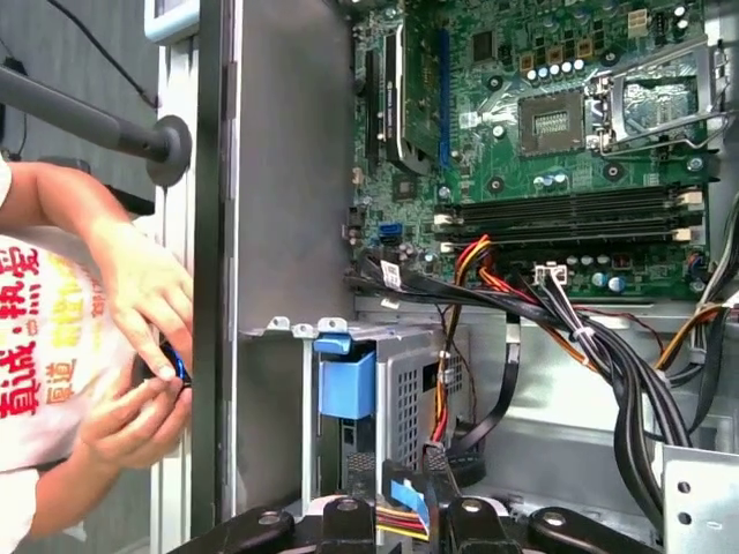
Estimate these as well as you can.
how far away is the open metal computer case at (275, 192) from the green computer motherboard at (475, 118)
6.1 inches
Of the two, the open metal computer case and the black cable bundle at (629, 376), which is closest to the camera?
the black cable bundle
